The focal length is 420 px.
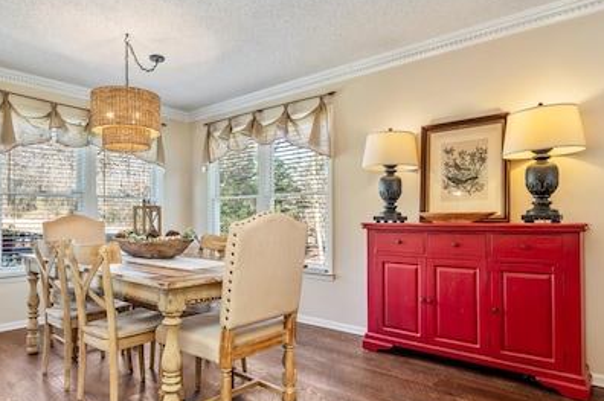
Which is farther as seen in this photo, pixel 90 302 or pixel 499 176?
pixel 499 176

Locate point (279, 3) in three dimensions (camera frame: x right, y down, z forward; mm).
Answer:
(-169, -1300, 2924)

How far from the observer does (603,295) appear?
9.60 feet

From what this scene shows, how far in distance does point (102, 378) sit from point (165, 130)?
3.32 meters

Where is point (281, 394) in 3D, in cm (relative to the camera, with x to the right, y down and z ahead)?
(-13, 111, 233)

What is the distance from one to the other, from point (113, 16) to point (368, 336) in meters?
3.09

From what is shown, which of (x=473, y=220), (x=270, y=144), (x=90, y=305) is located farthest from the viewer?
(x=270, y=144)

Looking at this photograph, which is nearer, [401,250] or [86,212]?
[401,250]

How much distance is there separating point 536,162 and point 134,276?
268 centimetres

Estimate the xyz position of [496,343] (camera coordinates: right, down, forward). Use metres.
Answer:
(1.27, 0.97, 2.91)

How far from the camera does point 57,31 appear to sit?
3.10 metres

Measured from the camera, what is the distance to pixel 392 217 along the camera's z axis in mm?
3546

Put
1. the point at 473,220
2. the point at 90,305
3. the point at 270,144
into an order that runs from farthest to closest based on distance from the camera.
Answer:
the point at 270,144 → the point at 473,220 → the point at 90,305

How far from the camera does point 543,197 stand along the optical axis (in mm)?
2957

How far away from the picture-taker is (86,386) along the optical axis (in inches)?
98.7

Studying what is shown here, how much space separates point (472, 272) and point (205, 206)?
10.8ft

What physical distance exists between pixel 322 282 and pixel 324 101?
1.77 m

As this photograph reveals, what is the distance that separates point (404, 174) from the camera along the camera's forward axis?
3757mm

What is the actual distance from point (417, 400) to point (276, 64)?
9.86 feet

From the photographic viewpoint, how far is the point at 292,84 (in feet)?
14.8

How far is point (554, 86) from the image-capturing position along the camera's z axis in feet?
10.4

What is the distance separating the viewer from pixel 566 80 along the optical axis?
3144mm
